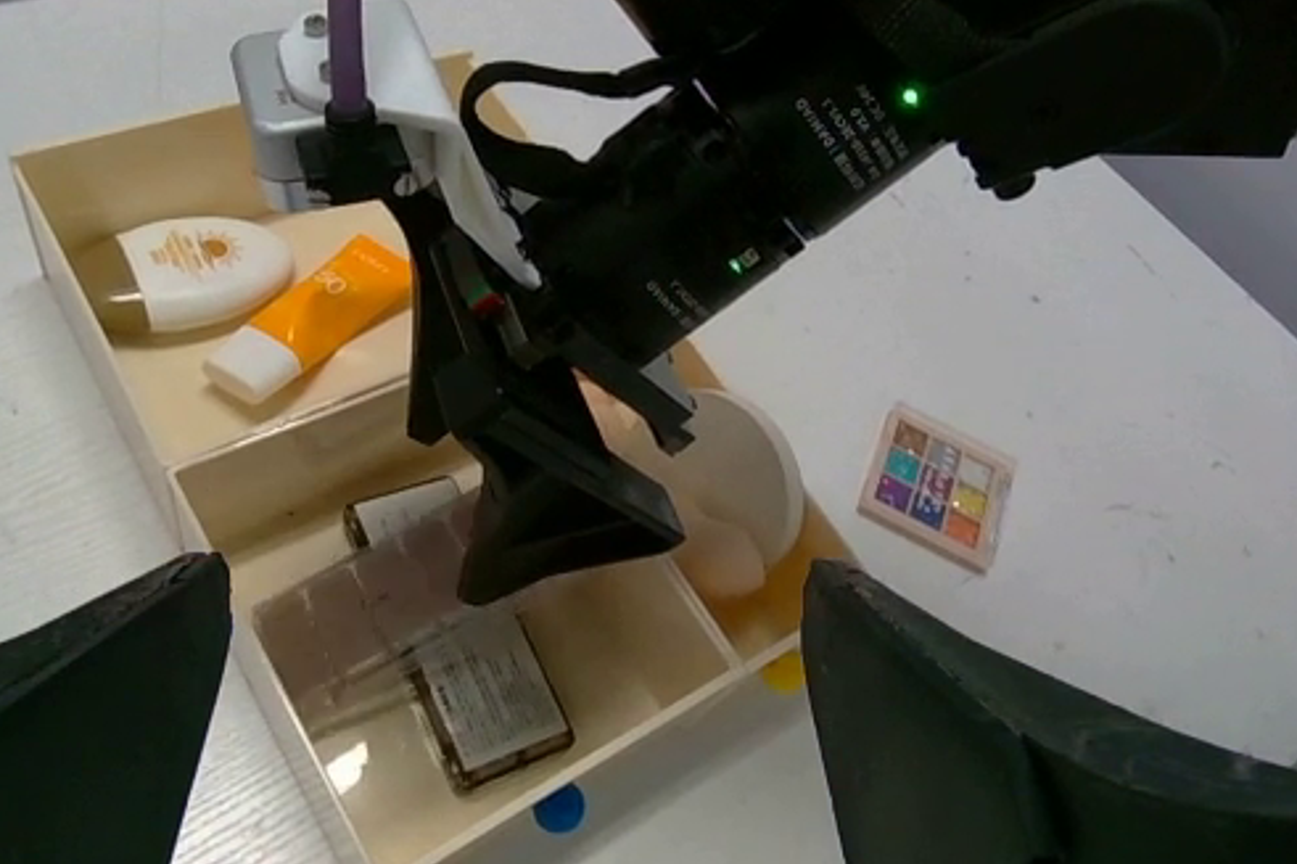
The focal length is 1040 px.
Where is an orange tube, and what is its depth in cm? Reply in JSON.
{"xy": [360, 286], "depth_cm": 48.9}
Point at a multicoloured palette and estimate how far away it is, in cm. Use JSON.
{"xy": [941, 484], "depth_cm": 53.0}
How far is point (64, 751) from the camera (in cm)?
10.1
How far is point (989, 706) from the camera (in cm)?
8.9
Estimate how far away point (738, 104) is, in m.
0.25
